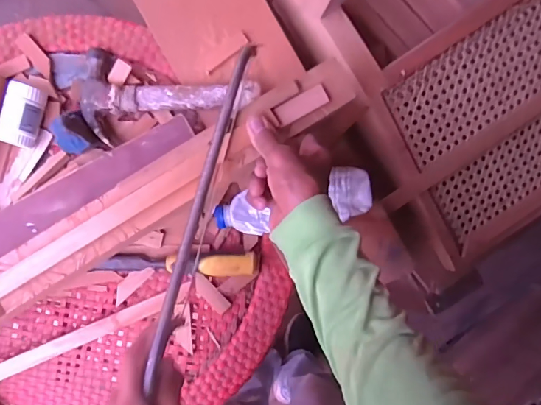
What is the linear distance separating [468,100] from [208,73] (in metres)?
0.35

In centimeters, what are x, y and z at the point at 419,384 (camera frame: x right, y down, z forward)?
(9.9, 12.4, 28.6)

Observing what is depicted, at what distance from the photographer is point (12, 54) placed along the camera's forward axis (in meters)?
0.55

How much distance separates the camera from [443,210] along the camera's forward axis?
0.63 meters

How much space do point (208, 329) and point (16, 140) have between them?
35.4 cm

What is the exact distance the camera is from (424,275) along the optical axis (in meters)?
0.66

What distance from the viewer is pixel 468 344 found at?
1544mm

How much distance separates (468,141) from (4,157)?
636mm

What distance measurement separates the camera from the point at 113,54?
0.56 metres

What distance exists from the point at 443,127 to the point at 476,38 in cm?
12.0

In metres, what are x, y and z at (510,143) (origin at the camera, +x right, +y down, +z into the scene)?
(0.334, -0.079, 0.644)

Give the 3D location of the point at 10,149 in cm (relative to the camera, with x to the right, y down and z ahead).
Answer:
(-35.3, -7.3, 53.0)

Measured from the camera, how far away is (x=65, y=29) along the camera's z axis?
554 mm

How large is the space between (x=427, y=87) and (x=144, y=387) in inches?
20.26

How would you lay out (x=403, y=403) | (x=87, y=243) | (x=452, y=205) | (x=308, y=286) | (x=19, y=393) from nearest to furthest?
(x=403, y=403), (x=308, y=286), (x=87, y=243), (x=19, y=393), (x=452, y=205)

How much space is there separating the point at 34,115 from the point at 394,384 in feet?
1.65

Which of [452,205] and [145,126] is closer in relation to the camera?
[145,126]

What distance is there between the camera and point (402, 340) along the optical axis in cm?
31.0

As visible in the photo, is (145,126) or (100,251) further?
(145,126)

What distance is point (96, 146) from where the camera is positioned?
0.54m

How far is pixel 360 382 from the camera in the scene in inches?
11.96

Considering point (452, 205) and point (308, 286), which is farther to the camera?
point (452, 205)

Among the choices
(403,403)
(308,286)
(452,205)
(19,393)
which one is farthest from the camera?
(452,205)
